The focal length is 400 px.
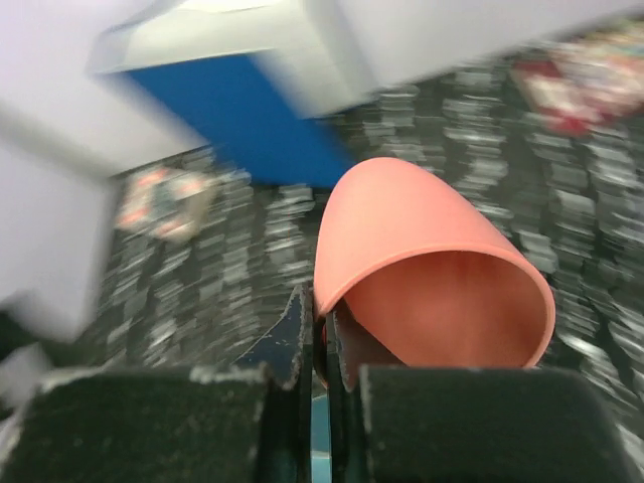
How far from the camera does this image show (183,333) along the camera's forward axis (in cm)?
73.9

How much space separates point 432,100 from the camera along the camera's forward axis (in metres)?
0.675

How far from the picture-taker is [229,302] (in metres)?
0.716

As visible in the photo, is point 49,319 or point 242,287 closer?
point 242,287

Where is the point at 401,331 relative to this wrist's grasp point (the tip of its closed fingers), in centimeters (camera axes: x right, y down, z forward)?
(3.5, 1.8, 2.4)

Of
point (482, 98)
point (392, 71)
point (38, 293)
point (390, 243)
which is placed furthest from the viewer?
point (38, 293)

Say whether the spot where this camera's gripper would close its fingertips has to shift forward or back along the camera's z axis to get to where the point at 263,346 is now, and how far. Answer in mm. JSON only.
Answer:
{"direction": "back", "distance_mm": 58}

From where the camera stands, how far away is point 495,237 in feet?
0.370

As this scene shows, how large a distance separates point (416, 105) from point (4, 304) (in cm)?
63.3

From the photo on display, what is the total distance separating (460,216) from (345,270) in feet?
0.127

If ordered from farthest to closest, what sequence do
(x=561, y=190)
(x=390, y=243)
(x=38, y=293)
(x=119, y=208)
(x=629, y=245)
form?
(x=119, y=208), (x=38, y=293), (x=561, y=190), (x=629, y=245), (x=390, y=243)

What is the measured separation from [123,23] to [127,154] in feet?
1.316

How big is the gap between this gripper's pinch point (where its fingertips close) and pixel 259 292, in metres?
0.562

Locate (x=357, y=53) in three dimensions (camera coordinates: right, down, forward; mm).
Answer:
(51, -309, 630)

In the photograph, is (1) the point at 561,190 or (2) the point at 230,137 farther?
(2) the point at 230,137

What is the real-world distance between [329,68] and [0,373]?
0.579 meters

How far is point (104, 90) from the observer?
73.4 centimetres

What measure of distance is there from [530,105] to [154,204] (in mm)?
751

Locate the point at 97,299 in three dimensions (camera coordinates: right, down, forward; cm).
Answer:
(-51.6, 12.1, 88.2)

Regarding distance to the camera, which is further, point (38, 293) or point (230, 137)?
point (38, 293)

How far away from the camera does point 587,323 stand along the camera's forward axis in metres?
0.474

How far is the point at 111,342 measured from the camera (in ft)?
2.681

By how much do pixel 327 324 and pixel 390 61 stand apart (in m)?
0.655

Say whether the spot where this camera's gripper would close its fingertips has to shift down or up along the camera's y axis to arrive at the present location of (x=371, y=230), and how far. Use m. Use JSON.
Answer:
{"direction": "up", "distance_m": 0.024}

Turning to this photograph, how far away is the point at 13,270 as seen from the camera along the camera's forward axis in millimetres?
754

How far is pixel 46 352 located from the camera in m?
0.347

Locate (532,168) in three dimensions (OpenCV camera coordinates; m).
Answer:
(0.297, -0.111, 0.563)
